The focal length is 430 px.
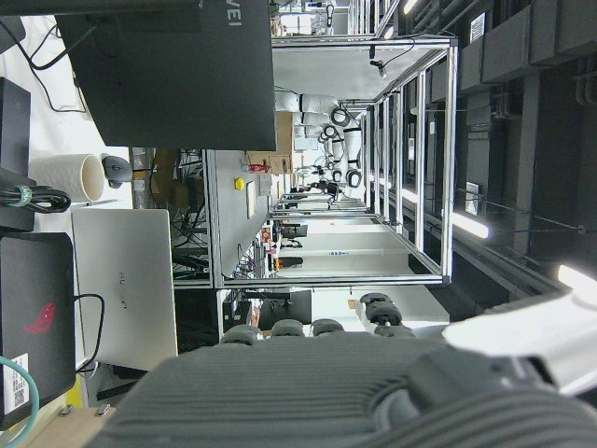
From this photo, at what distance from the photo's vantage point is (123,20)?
0.592 metres

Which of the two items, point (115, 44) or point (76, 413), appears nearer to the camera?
point (115, 44)

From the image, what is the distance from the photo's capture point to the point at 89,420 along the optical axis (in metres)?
0.749

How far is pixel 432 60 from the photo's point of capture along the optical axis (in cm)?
210.0

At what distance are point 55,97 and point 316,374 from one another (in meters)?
0.829

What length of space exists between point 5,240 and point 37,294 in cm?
10.9

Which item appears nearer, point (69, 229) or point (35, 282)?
point (35, 282)

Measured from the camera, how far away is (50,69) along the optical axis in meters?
0.740

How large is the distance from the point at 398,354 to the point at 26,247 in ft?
2.425

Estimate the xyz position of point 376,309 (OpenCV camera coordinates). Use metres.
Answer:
(0.029, 0.031, 0.166)

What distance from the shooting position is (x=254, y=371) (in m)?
0.091

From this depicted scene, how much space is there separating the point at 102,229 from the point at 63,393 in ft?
0.971

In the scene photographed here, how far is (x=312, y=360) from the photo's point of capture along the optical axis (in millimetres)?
94

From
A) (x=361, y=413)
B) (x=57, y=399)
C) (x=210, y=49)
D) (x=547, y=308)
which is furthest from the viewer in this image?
(x=57, y=399)

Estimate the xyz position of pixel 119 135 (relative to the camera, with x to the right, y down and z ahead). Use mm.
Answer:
(-327, -166, 786)

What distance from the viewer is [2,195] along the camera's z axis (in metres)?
0.581

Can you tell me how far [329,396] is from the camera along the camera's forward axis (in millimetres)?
82

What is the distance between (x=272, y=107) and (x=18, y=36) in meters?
0.394

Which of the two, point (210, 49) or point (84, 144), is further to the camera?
point (84, 144)

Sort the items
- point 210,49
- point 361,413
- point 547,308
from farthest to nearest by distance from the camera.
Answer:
point 210,49, point 547,308, point 361,413

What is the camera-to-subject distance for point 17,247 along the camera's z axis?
0.658 metres

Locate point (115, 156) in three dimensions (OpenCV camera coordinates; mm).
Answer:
(-383, -147, 899)
